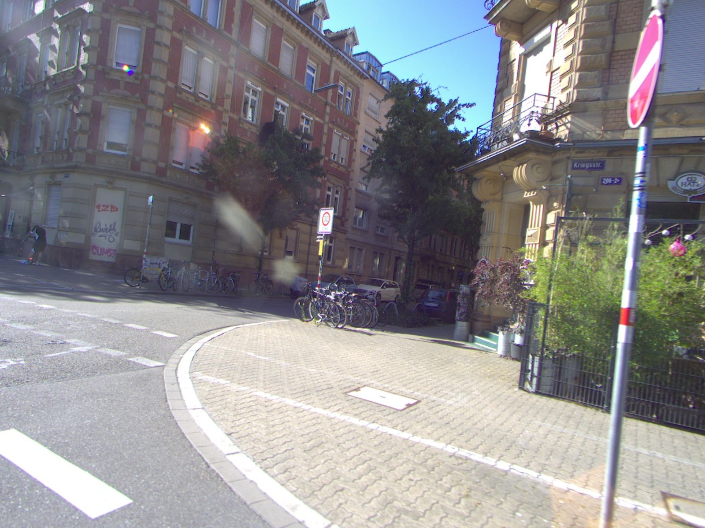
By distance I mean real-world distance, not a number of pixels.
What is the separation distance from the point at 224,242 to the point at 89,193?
6.75 metres

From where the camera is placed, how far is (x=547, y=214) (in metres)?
9.61

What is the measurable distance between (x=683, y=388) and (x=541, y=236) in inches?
179

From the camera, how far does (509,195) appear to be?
11219 millimetres

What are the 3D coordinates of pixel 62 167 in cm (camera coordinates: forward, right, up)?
(1928, -1308, 419)

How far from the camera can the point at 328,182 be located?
30536 millimetres

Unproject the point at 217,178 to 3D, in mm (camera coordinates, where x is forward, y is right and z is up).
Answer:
(19240, -6035, 3641)

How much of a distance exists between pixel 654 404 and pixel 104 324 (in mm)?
8848

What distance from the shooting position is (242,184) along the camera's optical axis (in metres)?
18.3

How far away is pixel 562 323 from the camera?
6596mm

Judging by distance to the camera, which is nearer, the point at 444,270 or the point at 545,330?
the point at 545,330

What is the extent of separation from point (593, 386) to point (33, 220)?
79.6 ft

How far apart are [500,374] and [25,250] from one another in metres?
22.8

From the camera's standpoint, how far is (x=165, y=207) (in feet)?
66.1

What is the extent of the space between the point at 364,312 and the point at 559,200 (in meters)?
5.66

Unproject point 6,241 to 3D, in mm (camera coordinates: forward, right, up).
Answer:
(22328, -18272, 1133)

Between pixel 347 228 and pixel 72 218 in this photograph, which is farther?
pixel 347 228

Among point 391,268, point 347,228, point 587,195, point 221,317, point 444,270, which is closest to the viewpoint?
point 587,195

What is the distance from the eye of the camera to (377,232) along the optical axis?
122 feet

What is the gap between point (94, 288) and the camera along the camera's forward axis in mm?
14027

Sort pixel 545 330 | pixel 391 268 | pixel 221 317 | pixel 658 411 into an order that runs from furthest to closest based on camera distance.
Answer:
pixel 391 268, pixel 221 317, pixel 545 330, pixel 658 411

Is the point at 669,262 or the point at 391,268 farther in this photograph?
the point at 391,268

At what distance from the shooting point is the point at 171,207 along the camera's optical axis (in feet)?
67.9
